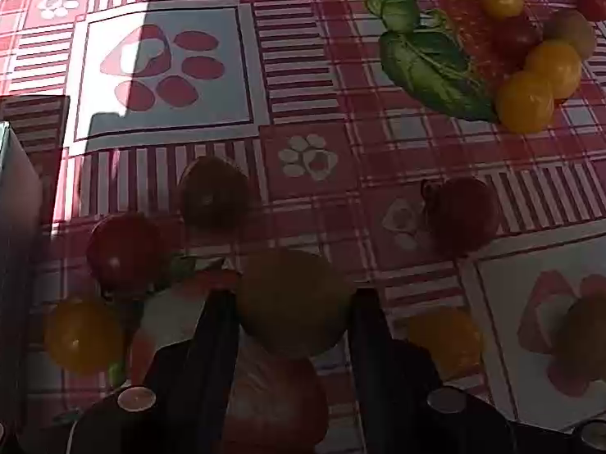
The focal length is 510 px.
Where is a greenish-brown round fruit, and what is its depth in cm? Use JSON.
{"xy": [295, 299], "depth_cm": 11.2}
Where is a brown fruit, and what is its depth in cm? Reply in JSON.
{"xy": [216, 192], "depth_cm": 13.9}
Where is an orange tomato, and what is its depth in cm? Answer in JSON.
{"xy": [82, 336], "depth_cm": 11.7}
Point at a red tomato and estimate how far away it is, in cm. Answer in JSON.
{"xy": [125, 250], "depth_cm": 13.1}
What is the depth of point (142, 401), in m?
0.076
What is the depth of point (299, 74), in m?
0.187
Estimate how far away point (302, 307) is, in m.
0.112
